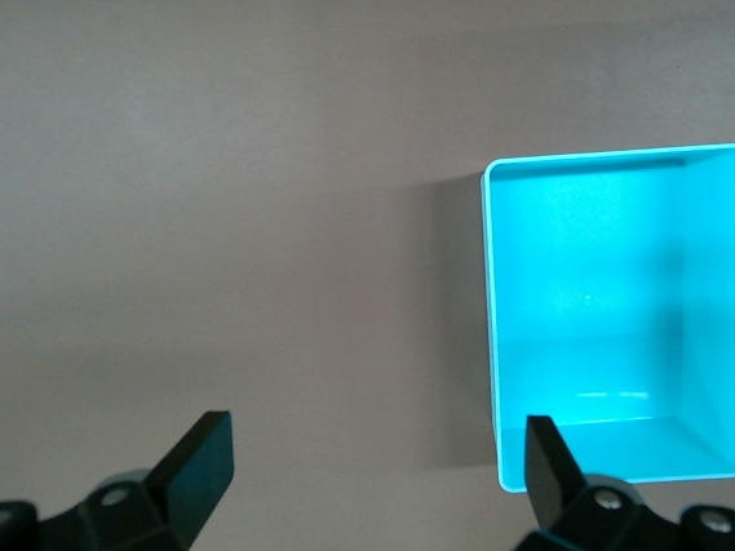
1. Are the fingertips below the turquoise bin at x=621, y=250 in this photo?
Yes.
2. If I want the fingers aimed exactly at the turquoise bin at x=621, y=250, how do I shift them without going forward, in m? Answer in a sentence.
The end effector points straight at the turquoise bin after shifting 0.235 metres right and 0.008 metres up.
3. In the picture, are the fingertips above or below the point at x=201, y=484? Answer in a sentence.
The fingertips appear above the point at x=201, y=484 in the picture.
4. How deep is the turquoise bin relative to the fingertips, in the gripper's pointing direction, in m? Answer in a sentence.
Along the gripper's pointing direction, the turquoise bin lies ahead of the fingertips by 0.374 metres.
